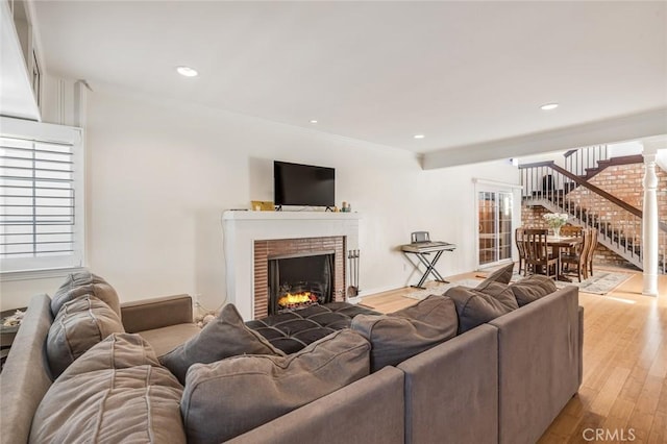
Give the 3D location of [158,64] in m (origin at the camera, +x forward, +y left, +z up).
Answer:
(2.55, 1.34, 1.21)

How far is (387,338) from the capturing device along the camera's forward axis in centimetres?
122

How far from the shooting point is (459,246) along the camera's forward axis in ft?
22.8

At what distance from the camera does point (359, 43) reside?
2.22 metres

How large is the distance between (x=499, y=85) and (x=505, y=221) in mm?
6315

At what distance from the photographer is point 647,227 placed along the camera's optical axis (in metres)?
4.95

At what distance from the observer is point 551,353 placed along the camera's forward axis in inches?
75.1

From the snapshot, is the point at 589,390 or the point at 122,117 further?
the point at 122,117

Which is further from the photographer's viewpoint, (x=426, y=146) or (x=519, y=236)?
(x=519, y=236)

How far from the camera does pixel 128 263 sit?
3.11 m

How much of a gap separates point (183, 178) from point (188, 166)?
0.46 ft

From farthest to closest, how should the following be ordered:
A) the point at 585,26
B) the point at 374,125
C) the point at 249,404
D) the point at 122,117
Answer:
the point at 374,125
the point at 122,117
the point at 585,26
the point at 249,404

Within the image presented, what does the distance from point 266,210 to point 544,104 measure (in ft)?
10.4

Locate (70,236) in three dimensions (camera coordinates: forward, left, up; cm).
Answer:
(279, 222, -12)

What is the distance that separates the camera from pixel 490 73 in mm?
2680

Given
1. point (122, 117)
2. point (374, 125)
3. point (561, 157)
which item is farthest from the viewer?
point (561, 157)

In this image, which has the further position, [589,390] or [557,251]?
[557,251]

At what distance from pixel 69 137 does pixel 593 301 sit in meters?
6.51

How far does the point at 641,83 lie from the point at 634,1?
1.51 meters

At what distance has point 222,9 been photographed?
1884 mm

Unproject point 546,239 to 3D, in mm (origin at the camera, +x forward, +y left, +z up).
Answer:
(6070, -3899, -315)

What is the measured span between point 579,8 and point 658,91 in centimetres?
202

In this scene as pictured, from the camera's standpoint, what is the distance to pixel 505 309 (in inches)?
69.8
